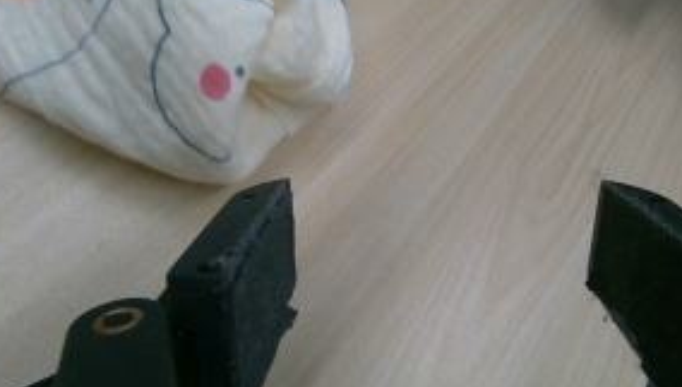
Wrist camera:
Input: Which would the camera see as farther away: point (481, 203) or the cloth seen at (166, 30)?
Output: It would be point (481, 203).
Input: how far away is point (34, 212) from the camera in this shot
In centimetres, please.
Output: It's about 14.4 centimetres away.
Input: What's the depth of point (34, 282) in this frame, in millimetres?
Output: Looks like 137 millimetres.
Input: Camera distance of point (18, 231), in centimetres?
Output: Roughly 14.1 centimetres.
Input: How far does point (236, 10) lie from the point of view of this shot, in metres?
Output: 0.134 metres from the camera.
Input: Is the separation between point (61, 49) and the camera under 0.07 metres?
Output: no
